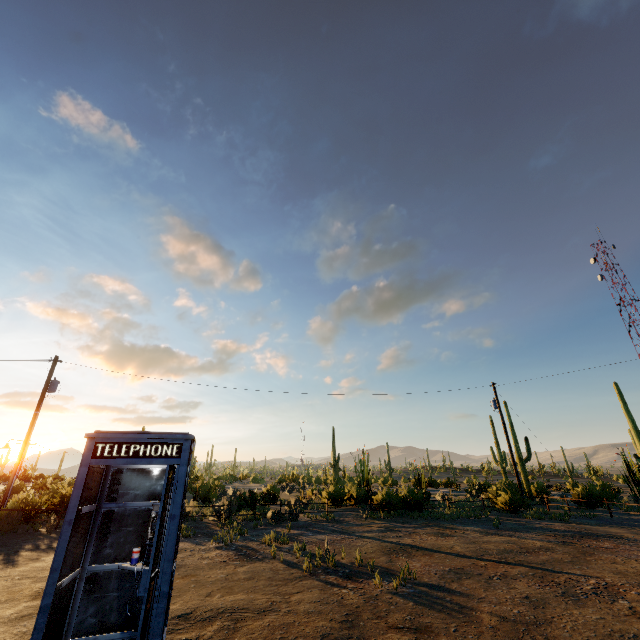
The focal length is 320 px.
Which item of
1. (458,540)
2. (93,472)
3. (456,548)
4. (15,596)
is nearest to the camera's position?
(93,472)

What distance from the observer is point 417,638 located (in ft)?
16.4

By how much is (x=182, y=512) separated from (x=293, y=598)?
4.48 meters

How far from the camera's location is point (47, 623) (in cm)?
282

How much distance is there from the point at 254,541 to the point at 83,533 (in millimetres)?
10719

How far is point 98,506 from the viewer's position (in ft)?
12.3

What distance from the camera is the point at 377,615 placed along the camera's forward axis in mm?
5809

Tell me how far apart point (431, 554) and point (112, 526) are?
1023 centimetres

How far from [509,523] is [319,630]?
1599 centimetres

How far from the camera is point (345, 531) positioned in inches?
559

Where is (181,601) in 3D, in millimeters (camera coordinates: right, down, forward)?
(-2842, 5776, 6566)

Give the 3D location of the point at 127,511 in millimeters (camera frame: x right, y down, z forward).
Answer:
(-2305, 2293, 3832)

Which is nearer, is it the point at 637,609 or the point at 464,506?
the point at 637,609

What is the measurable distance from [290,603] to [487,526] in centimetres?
1343

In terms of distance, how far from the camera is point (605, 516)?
763 inches

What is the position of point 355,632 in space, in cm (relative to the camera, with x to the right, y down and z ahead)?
(58, 509, 521)

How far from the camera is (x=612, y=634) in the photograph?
4922mm

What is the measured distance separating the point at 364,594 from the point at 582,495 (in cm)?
2520

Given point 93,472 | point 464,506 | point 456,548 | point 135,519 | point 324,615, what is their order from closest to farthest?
point 93,472 < point 135,519 < point 324,615 < point 456,548 < point 464,506

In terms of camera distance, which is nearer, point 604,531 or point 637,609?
point 637,609

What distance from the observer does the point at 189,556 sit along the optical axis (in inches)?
400

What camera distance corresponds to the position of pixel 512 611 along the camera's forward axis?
5863 mm

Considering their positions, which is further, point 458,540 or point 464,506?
point 464,506
